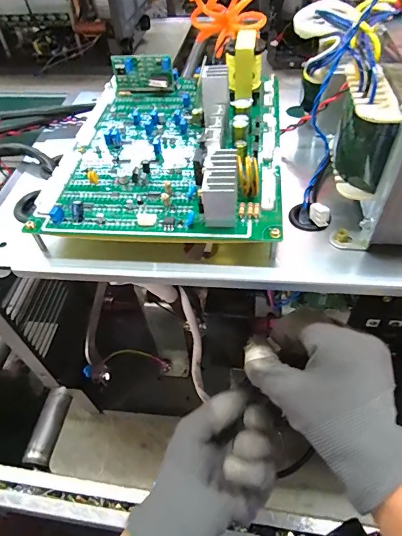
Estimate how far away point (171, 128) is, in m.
0.280
